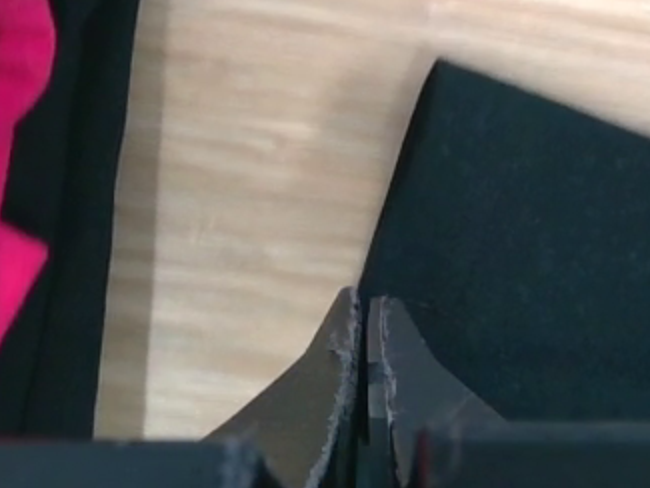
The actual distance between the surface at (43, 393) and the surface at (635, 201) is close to 5.9 inches.
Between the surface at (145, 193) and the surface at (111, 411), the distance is 2.2 inches.
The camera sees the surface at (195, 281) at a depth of 7.9 inches.
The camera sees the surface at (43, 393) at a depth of 7.0 inches.
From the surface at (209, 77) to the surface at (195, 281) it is 2.0 inches.
